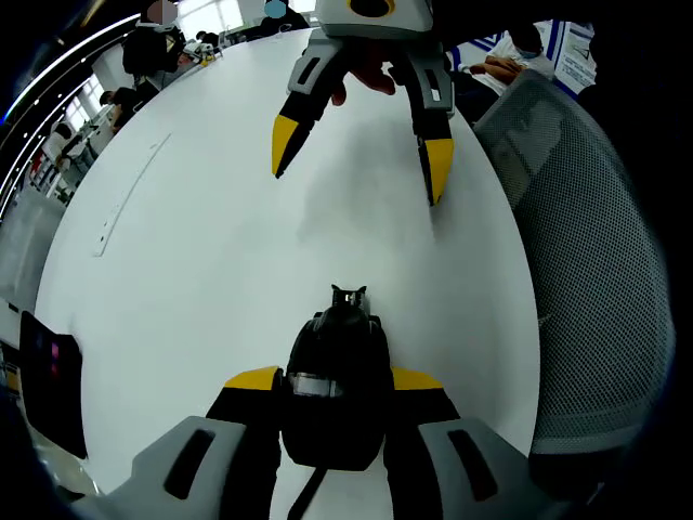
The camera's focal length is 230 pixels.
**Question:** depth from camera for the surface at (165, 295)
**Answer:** 18.5cm

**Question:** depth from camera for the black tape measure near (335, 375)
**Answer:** 8.1cm

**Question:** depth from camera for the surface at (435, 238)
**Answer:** 19.3cm

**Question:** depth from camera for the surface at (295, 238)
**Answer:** 20.1cm

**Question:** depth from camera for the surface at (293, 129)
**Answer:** 14.8cm

